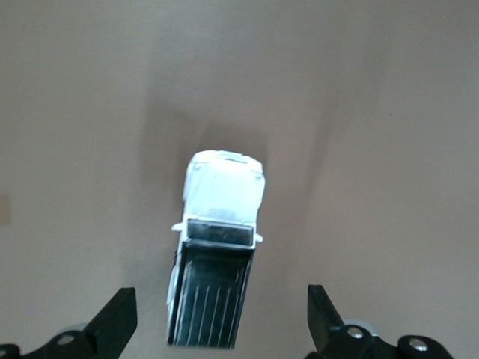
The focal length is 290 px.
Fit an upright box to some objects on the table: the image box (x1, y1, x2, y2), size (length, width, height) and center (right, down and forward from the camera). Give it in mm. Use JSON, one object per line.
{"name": "white toy pickup truck", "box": [167, 150, 265, 349], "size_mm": [110, 47, 54], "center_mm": [-17, 38, 184]}

